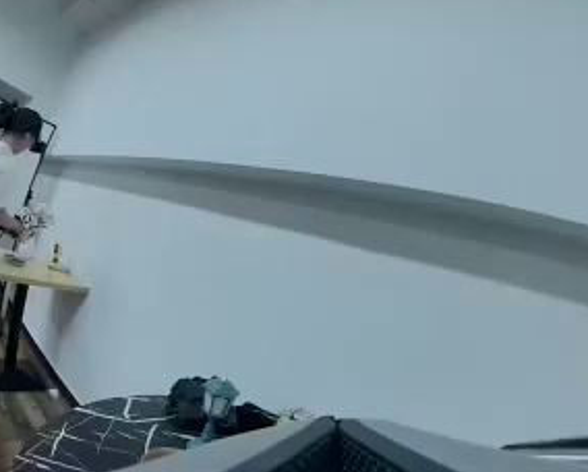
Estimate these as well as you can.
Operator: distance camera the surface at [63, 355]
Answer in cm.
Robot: 164.9
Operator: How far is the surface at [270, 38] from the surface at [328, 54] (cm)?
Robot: 37.1
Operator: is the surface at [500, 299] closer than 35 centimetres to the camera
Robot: No.
